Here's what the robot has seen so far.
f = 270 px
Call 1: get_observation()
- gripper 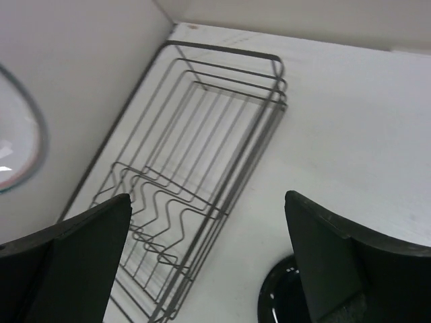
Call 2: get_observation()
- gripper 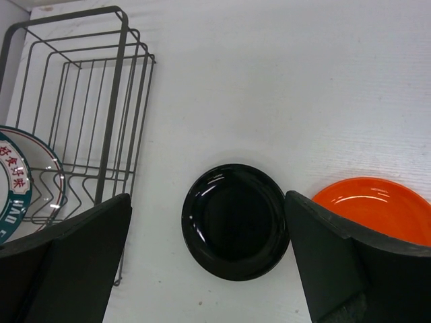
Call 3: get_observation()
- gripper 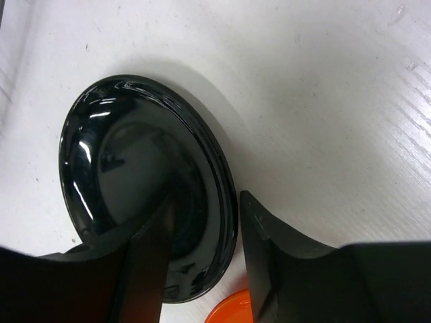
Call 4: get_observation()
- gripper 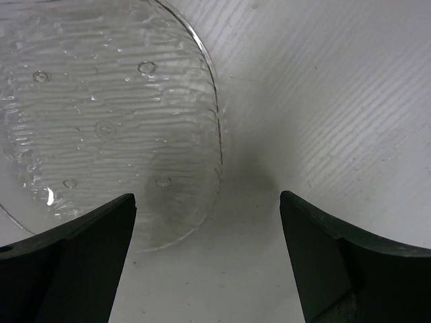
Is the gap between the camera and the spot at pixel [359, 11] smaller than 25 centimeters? Yes
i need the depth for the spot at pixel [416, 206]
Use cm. 15.1 centimeters
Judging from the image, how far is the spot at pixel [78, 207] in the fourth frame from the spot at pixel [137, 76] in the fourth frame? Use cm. 9.5 centimeters
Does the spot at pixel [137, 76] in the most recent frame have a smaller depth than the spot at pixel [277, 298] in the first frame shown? Yes
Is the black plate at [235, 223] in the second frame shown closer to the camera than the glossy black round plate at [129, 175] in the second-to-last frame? No
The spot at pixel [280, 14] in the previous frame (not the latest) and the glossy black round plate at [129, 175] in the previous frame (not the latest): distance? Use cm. 12.7 centimeters
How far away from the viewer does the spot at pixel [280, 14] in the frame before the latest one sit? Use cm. 12.0 centimeters
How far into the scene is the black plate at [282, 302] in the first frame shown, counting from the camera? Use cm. 33.0 centimeters
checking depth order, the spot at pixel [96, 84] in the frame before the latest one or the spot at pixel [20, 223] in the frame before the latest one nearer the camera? The spot at pixel [96, 84] in the frame before the latest one
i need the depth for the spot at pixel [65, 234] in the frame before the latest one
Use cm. 25.0 centimeters
